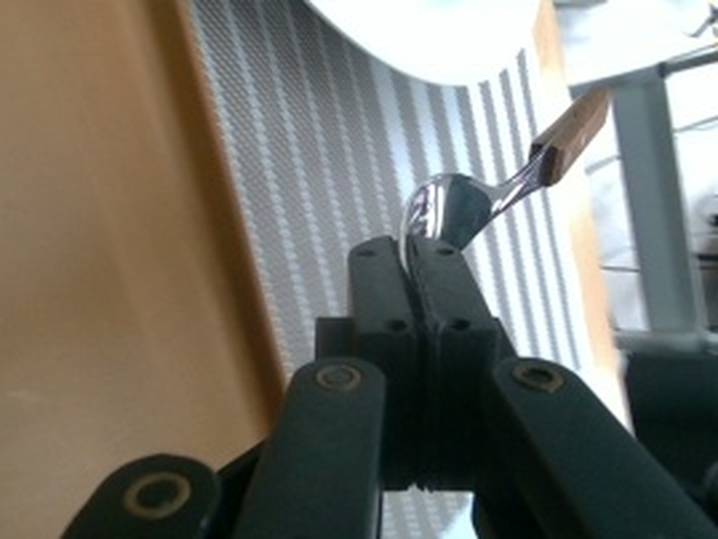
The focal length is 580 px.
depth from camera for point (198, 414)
15.4 cm

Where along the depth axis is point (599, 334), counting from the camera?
40.3 cm

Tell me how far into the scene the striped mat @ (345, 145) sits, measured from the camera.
20.4 cm

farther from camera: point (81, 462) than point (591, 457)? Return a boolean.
true

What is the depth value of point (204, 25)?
16.0 cm

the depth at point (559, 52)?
35.1 cm

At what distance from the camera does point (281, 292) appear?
18.1 cm

